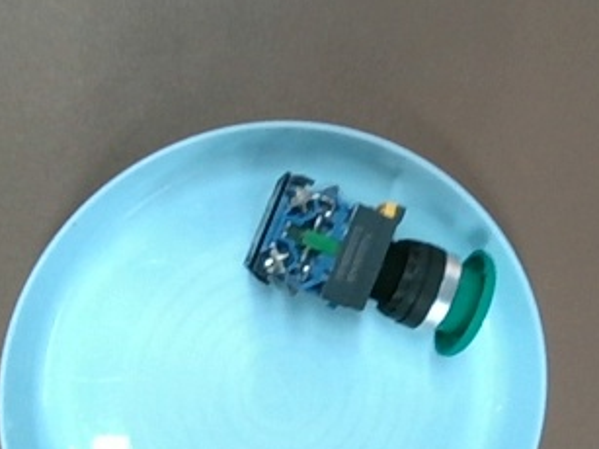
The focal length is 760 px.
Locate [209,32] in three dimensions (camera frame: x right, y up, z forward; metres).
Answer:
(-0.029, 0.063, 0.258)

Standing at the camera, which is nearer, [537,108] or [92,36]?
[92,36]

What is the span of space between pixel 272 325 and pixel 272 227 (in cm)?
4.4

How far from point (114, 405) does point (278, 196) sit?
9.1cm

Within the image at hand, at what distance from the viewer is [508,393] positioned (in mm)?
269

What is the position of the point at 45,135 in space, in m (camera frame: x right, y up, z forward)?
(-0.082, 0.028, 0.251)

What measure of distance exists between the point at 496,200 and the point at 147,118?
12.7 centimetres

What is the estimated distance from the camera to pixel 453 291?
244 millimetres

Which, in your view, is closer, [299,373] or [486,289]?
[486,289]

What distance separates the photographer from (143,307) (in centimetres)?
25.5

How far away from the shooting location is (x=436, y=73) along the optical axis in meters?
0.271

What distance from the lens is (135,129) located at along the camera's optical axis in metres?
0.256

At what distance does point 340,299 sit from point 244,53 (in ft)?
0.294

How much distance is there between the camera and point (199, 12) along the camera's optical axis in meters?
0.258

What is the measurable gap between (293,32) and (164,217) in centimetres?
7.6

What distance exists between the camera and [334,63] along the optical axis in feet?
0.872

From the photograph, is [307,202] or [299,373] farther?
[299,373]

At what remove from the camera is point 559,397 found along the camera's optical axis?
28.3 centimetres

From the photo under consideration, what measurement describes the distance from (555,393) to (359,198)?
0.110 m

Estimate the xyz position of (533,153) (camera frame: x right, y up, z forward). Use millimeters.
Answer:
(86, 26, 278)

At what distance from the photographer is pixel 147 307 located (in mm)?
255
